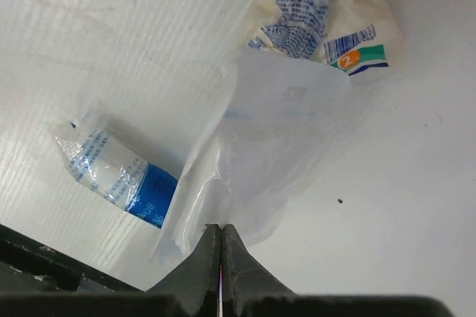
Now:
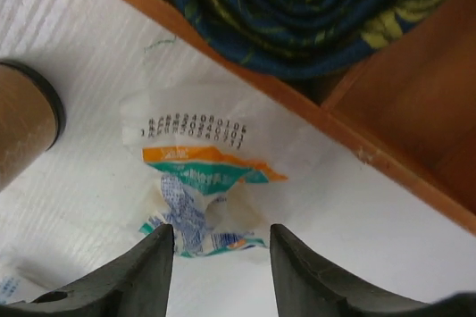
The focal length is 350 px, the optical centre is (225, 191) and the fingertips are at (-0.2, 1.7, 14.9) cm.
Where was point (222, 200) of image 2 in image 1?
out of view
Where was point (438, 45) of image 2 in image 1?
out of view
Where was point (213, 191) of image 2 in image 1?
out of view
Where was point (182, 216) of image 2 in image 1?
[294, 18]
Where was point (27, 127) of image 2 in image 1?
out of view
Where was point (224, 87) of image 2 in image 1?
out of view
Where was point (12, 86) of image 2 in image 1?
out of view
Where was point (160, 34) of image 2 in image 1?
out of view
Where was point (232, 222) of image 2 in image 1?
[353, 16]
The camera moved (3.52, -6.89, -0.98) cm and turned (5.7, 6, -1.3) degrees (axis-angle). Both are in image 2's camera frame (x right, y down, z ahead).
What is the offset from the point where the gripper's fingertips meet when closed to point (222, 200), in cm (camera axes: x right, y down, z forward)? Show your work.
In image 1: out of view, so can't triangulate
Depth ≈ 15.7 cm
Right of the camera = (x − centre x) × depth ÷ focal length = (222 − 225) × 15.7 ÷ 350 = -0.1 cm
Down from the camera = (y − centre y) × depth ÷ focal length = (200 − 191) × 15.7 ÷ 350 = 0.4 cm
Offset = (right, down, depth) − fingertips = (-0.1, 0.4, 15.7) − (-0.2, 1.7, 14.9) = (0.1, -1.3, 0.8) cm
Between the fingers? maybe
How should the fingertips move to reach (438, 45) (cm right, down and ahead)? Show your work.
In image 1: out of view, so can't triangulate
Depth ≈ 14.4 cm
Right of the camera ≈ 8.9 cm
Down from the camera ≈ -6.1 cm
Offset = (right, down, depth) − fingertips = (8.9, -6.1, 14.4) − (-0.2, 1.7, 14.9) = (9.1, -7.8, -0.5) cm
Between the fingers? no
